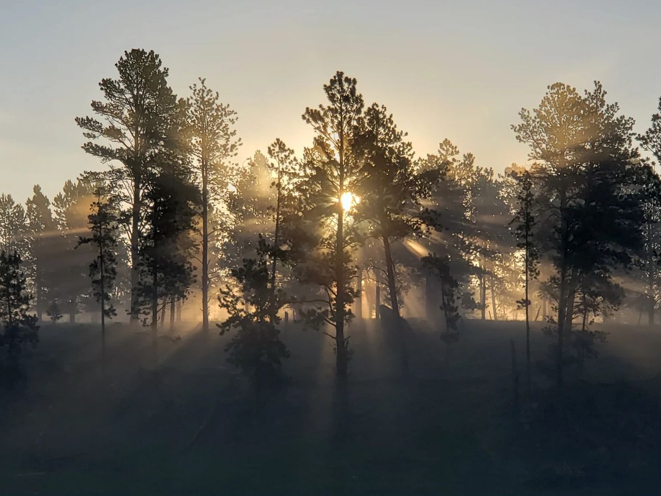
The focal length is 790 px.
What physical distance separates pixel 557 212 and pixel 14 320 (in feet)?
106

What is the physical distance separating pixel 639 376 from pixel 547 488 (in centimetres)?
1463

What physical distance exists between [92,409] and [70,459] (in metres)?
5.93

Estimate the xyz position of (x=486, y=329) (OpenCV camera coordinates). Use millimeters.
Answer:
(11534, 6052, 58220)

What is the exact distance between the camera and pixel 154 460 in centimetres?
3505

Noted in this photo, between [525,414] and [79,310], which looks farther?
[79,310]

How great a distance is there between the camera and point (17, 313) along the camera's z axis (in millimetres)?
42221

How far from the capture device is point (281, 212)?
42.5 metres

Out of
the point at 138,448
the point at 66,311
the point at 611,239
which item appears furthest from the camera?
the point at 66,311

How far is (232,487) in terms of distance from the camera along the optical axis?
3087cm

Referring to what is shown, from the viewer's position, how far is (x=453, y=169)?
69.5m

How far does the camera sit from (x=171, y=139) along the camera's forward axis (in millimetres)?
46512

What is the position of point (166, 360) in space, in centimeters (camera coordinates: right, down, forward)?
(-984, 670, 4695)

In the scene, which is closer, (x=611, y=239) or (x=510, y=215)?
(x=611, y=239)

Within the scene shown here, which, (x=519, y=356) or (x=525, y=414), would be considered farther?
(x=519, y=356)

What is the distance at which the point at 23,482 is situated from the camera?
31636 millimetres

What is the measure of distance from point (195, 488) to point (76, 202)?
163 ft

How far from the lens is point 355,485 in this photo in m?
31.5

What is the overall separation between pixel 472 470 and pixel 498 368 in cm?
1274

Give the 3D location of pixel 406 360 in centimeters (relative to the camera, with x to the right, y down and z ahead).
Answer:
(426, 634, 4427)

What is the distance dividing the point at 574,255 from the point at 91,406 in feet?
87.4

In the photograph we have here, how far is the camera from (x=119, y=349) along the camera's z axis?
4799 centimetres

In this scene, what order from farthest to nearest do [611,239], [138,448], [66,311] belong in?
1. [66,311]
2. [611,239]
3. [138,448]
